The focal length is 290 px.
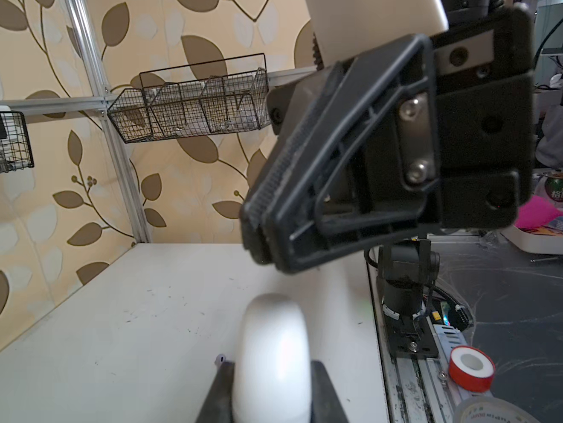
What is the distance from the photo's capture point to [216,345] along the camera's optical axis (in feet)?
1.629

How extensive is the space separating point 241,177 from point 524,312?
681 mm

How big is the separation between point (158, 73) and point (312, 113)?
83.5 cm

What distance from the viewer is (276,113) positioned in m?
0.142

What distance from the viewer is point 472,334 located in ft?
1.519

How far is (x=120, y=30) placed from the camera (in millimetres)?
762

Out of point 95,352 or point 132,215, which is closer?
point 95,352

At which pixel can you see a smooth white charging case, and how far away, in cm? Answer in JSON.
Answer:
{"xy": [273, 349], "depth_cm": 7.5}

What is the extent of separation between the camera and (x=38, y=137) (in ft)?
2.128

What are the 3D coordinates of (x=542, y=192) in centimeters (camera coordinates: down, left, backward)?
(-4.4, -67.1, -75.7)

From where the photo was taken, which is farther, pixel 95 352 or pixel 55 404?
pixel 95 352

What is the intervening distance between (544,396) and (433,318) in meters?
0.160

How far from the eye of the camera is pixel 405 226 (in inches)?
4.09

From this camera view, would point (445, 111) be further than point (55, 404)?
No

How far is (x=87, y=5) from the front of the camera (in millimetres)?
756

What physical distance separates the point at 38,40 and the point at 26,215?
386 millimetres

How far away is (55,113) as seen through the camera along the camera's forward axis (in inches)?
27.21

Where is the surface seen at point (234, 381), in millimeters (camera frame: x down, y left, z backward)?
(43, 13, -76)
